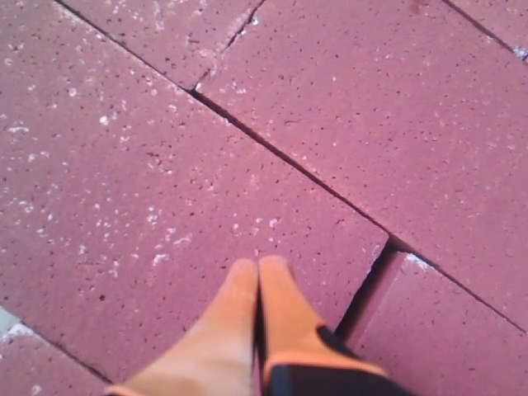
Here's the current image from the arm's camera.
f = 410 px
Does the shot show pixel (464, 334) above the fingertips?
No.
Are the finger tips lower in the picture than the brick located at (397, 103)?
Yes.
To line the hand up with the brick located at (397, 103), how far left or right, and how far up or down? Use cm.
Before approaching the brick located at (397, 103), the arm must first move 6.8 centimetres right and 3.7 centimetres up.
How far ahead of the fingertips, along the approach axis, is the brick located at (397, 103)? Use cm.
Counting only the direction the gripper points, the brick located at (397, 103) is ahead of the jaw tips by 10.0 centimetres.
